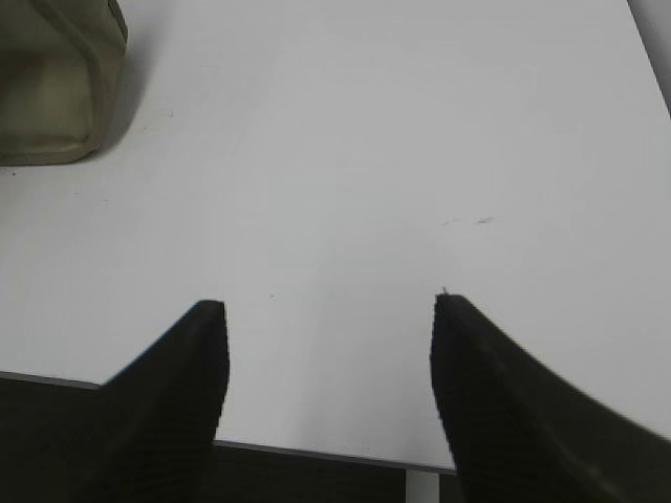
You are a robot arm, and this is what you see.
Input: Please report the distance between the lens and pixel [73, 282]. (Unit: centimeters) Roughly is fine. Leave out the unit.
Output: 35
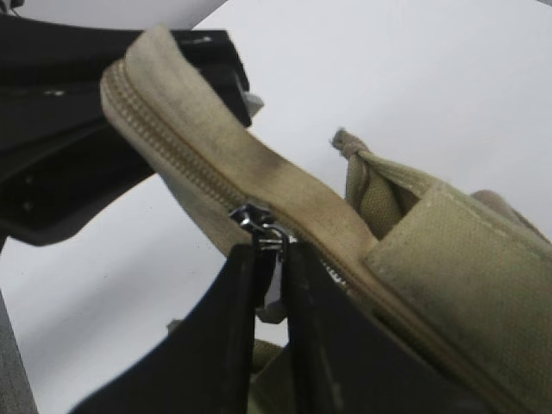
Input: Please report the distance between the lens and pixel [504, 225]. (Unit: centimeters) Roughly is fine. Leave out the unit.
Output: 12
